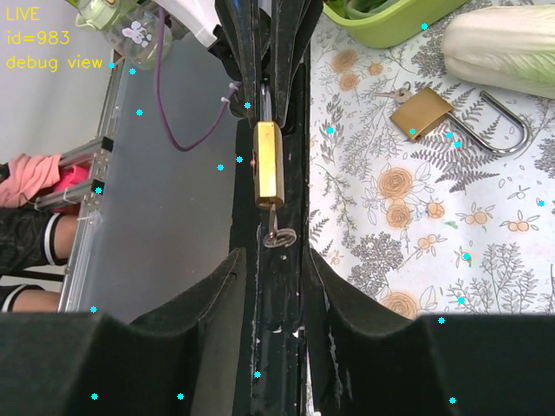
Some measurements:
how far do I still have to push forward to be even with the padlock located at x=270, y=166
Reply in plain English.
Roughly 0.8in ahead of the tips.
